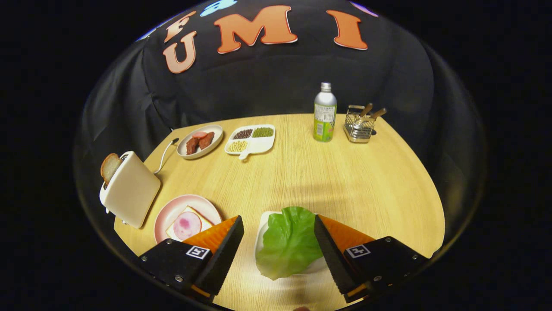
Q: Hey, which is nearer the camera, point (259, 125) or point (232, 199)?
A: Point (232, 199) is closest.
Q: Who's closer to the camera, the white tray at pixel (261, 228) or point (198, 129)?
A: That would be the white tray at pixel (261, 228).
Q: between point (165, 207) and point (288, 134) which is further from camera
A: That would be point (288, 134).
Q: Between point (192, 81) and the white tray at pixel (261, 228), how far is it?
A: Roughly 92.1 cm.
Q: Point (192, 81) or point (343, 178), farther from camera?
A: Point (192, 81) is the more distant one.
